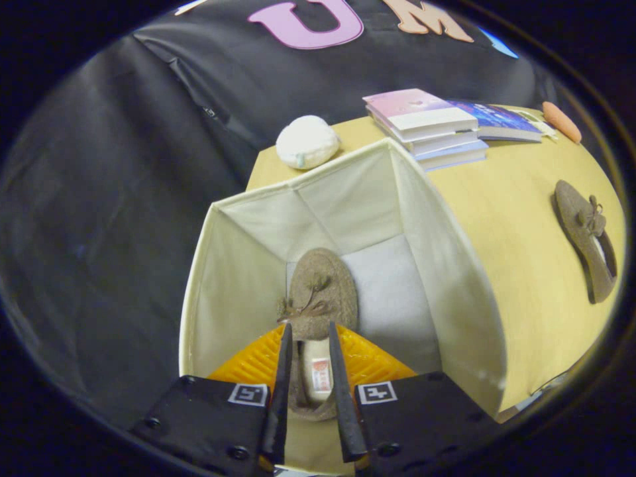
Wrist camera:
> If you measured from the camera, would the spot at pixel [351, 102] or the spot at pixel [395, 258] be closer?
The spot at pixel [395, 258]
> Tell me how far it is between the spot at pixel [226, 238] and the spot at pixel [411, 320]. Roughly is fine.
0.23 m
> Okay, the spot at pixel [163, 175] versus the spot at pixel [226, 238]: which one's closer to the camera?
The spot at pixel [226, 238]
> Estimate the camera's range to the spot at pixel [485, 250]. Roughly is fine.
0.22 m
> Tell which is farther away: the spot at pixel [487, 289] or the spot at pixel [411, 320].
The spot at pixel [411, 320]
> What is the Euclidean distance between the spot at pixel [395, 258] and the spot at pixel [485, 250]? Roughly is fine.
0.13 m
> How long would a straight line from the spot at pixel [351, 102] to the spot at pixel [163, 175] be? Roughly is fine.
0.62 m
